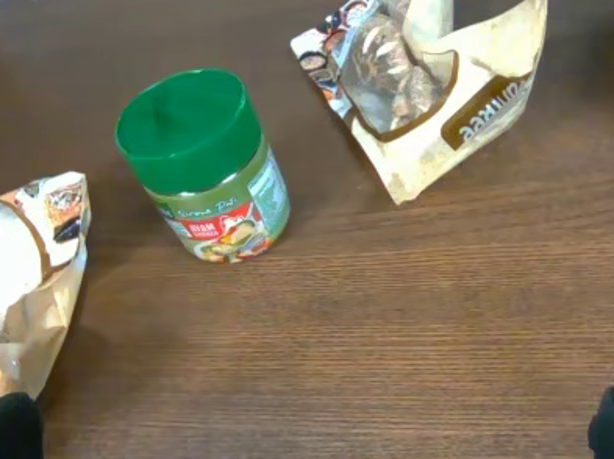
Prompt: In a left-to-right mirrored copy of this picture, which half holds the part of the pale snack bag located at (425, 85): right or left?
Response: left

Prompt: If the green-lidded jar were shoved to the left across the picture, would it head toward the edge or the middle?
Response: the edge

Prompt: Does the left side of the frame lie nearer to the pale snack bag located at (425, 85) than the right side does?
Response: no

